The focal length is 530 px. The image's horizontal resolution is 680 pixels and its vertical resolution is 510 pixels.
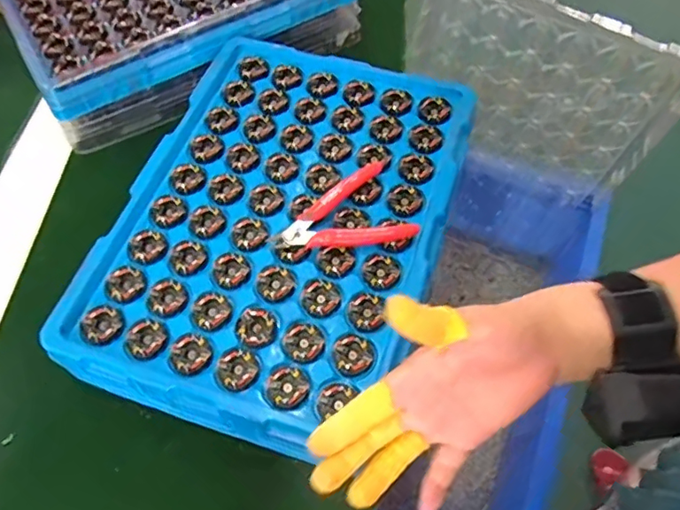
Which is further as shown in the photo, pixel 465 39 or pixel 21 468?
pixel 465 39

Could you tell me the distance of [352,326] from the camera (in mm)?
418

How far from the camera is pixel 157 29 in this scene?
1.854 feet

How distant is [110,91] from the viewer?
543mm

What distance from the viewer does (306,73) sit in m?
0.553

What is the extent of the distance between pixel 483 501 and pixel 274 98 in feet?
1.674

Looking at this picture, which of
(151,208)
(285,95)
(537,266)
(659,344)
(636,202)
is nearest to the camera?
(659,344)

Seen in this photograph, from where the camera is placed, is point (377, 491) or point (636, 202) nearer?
point (377, 491)

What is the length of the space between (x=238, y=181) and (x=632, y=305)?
33.4cm

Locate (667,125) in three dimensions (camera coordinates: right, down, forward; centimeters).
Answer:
(33.1, -13.1, 53.6)

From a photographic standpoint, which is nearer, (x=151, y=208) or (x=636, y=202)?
(x=151, y=208)

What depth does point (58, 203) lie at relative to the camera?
0.570 metres

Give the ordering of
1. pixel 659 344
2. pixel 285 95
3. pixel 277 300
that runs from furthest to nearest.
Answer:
pixel 285 95 → pixel 277 300 → pixel 659 344

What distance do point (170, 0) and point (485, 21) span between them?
0.342 meters

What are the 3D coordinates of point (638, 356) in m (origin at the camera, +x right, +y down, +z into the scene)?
(0.169, 0.058, 0.300)

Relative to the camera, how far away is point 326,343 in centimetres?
41.4

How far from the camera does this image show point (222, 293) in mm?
432

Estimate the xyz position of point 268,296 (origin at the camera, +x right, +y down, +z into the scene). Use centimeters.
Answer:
(-5.8, 3.4, 43.2)

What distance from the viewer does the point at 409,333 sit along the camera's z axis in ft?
0.919

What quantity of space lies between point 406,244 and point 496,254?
0.368 meters

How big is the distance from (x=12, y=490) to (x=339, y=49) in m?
0.564

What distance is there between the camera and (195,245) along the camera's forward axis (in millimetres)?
456

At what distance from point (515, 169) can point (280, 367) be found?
0.413m
